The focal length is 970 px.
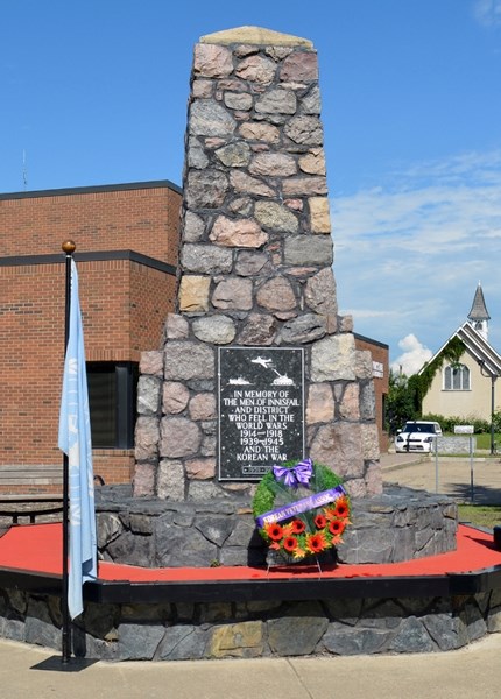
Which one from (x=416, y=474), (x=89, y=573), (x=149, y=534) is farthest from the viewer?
(x=416, y=474)

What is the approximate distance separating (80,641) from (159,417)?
2.70 meters

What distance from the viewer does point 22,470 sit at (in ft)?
53.8

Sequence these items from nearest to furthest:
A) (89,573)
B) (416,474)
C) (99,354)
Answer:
1. (89,573)
2. (99,354)
3. (416,474)

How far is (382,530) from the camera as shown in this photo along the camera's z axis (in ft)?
29.4

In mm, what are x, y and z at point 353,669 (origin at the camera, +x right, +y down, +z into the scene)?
(794, 2462, 7469)

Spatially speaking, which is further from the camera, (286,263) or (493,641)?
(286,263)

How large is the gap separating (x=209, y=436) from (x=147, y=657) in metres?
2.57

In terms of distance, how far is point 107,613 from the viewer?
7809 mm

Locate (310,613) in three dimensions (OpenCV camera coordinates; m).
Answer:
(0.49, 2.15, 7.91)

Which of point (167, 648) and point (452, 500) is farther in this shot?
point (452, 500)

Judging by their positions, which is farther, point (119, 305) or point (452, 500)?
point (119, 305)

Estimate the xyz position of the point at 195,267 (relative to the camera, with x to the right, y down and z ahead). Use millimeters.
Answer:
(-570, -846, 9992)

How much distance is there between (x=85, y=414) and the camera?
292 inches

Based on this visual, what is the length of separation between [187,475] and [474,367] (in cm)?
6150

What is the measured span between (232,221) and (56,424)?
9.63 metres

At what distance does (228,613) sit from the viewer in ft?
25.6

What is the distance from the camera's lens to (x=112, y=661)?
25.4ft

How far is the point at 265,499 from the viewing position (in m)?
8.47

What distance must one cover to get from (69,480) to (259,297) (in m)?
3.42

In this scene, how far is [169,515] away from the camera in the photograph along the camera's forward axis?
8734 mm

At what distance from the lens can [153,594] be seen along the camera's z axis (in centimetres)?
756

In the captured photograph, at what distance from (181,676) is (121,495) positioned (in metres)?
3.10
